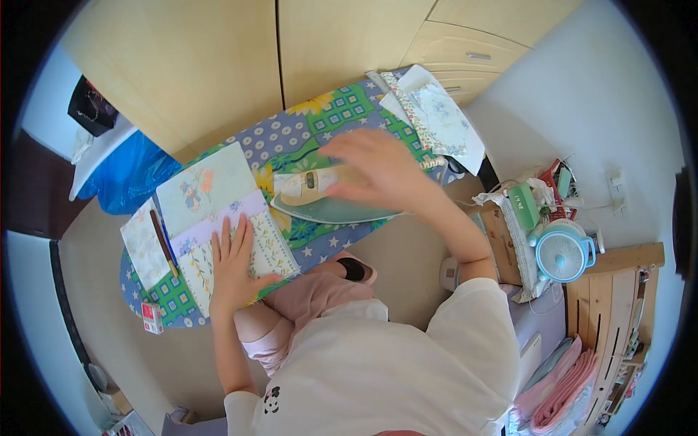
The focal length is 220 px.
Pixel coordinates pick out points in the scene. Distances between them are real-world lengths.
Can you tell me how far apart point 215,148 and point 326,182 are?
10.13 inches

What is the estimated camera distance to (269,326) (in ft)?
1.558

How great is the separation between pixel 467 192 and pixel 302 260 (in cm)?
198.3

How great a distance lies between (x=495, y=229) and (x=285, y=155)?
0.799 m

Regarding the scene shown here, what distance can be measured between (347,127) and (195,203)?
12.92 inches

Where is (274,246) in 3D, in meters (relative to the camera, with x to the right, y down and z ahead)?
(-0.128, 0.040, 0.369)

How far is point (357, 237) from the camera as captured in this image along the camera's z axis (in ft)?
1.332

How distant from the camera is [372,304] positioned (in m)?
0.515

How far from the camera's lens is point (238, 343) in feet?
1.031

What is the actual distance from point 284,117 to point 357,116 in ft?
0.484

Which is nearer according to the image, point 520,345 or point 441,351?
point 441,351

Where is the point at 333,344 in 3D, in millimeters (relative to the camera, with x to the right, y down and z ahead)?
(-24, 185, 306)

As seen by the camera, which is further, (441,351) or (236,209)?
(236,209)

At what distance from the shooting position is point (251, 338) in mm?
429

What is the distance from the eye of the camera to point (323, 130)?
0.406 m

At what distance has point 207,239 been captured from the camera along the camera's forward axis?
0.341 meters

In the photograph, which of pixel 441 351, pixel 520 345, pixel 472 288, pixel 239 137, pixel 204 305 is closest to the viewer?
pixel 441 351

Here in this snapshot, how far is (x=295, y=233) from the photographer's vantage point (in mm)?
382

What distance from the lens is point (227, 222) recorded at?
347 millimetres

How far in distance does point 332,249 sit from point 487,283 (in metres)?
0.262

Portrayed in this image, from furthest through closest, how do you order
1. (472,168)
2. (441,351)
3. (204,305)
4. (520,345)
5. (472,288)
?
(520,345)
(472,168)
(204,305)
(472,288)
(441,351)

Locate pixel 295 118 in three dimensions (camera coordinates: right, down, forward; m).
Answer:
(-0.106, -0.207, 0.400)

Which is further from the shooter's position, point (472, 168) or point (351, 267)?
point (351, 267)
